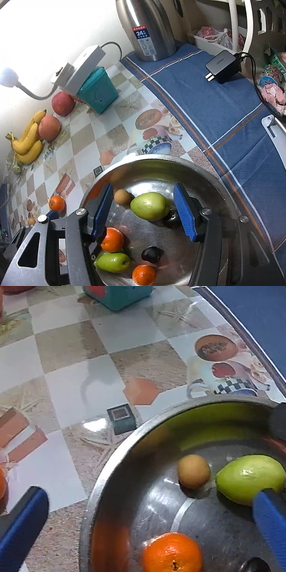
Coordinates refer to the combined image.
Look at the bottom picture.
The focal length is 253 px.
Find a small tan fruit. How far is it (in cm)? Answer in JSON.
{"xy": [193, 471], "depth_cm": 18.1}
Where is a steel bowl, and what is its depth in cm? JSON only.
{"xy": [104, 487], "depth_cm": 15.6}
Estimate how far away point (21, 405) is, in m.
0.212
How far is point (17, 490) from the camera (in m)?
0.177
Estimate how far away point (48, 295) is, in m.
0.293
